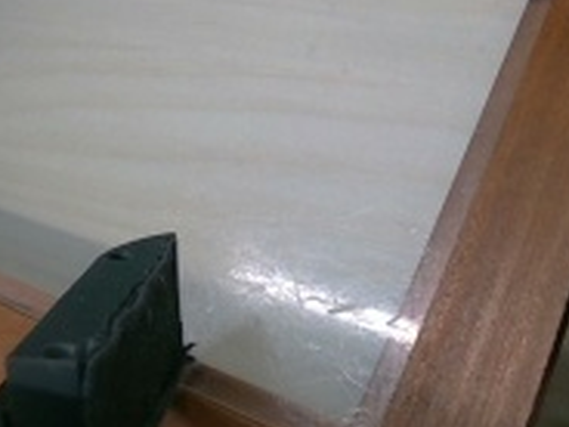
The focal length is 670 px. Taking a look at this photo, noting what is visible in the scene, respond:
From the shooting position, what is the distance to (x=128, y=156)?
0.190m

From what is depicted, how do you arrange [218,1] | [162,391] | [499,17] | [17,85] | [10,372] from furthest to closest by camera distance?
[17,85]
[218,1]
[499,17]
[162,391]
[10,372]

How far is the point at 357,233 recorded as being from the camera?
15.1cm

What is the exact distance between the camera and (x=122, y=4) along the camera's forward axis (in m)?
0.213

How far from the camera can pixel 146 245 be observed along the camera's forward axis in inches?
3.82

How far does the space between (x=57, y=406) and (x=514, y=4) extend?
0.437 feet

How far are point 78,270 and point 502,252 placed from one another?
0.123 meters

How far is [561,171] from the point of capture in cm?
9.7

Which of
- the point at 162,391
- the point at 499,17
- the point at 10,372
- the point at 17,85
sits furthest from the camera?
the point at 17,85

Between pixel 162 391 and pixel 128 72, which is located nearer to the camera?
pixel 162 391

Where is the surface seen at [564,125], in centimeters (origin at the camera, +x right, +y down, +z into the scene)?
(4.3, -1.3, 10.0)

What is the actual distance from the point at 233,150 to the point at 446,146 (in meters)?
0.055

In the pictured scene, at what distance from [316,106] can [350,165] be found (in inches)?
0.78

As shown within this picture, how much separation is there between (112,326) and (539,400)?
0.055 m

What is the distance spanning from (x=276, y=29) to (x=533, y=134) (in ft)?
0.320

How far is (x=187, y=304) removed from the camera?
0.539 feet

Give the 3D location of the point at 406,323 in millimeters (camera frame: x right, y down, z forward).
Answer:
(26, 23, 139)

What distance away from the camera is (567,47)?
0.107 metres

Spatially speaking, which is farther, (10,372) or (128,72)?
(128,72)

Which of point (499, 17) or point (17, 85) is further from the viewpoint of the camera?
point (17, 85)

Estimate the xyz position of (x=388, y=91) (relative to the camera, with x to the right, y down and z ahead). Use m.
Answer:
(0.025, -0.029, 0.160)

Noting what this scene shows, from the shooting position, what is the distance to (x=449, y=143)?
148mm

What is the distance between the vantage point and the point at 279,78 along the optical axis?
0.176m
